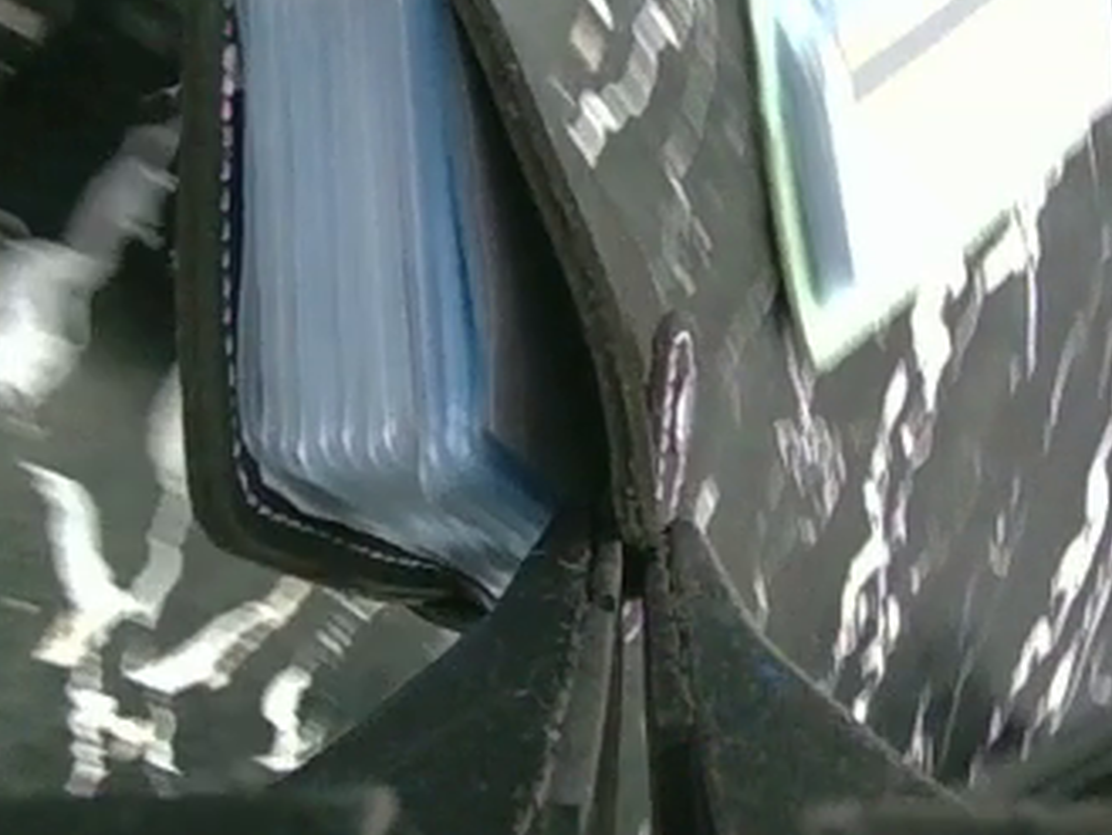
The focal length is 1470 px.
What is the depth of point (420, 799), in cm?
7.6
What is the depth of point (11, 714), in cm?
20.0
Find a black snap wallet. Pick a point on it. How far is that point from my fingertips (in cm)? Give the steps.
Where the fingertips would meet: at (629, 533), depth ≈ 14.9 cm
Black snap wallet: at (407, 353), depth ≈ 13.2 cm
Forward = object depth - fingertip depth = 13.2 - 14.9 = -1.7 cm
Right of the fingertips ≈ -2.0 cm
Down from the fingertips ≈ -1.8 cm
Straight-line distance = sqrt(forward^2 + right^2 + down^2) = sqrt((-1.7)^2 + (-2.0)^2 + (-1.8)^2) = 3.2 cm
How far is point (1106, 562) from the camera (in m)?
0.514
